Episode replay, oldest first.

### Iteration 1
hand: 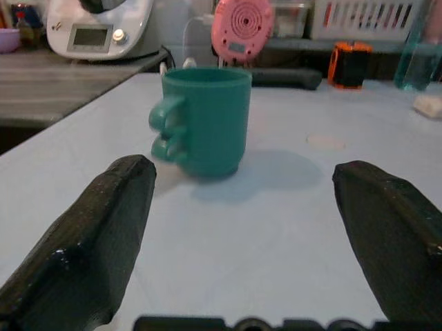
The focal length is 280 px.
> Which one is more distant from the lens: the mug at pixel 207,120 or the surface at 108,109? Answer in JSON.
{"answer": "surface at 108,109"}

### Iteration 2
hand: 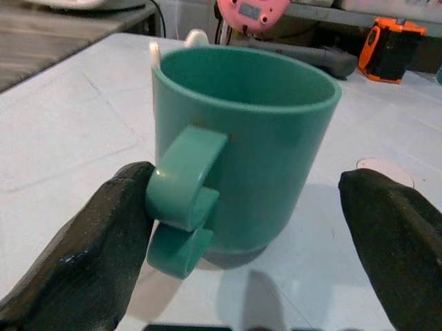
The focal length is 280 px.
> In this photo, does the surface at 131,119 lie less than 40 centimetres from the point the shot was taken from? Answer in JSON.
{"answer": true}
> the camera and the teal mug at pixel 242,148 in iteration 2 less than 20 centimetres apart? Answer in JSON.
{"answer": true}
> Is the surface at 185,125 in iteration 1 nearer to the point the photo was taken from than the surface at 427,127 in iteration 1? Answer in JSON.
{"answer": true}
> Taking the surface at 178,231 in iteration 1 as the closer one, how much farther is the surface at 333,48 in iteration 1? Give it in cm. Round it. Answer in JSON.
{"answer_cm": 43}
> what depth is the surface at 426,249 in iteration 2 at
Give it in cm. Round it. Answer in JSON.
{"answer_cm": 6}
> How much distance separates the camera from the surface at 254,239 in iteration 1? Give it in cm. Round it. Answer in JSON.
{"answer_cm": 21}
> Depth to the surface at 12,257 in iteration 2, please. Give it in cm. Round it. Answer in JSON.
{"answer_cm": 15}
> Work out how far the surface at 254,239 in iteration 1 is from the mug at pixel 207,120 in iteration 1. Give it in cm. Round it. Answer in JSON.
{"answer_cm": 10}
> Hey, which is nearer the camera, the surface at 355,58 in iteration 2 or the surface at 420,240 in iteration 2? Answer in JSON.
{"answer": "surface at 420,240 in iteration 2"}
